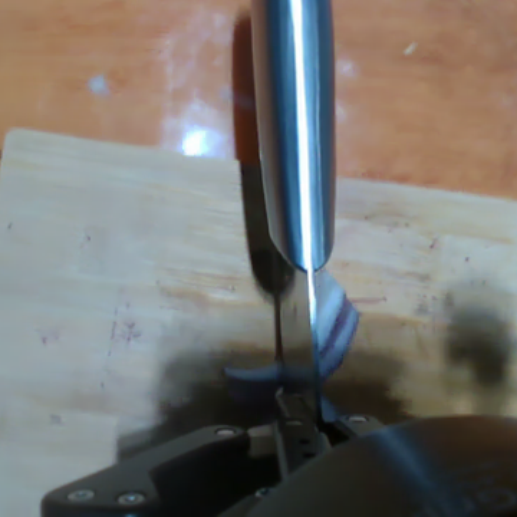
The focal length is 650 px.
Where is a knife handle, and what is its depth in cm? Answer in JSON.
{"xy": [292, 22], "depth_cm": 17.2}
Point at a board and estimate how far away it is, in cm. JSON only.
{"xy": [127, 302], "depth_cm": 26.4}
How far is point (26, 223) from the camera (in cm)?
26.5
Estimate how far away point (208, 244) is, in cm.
26.4
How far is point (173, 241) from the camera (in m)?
0.264
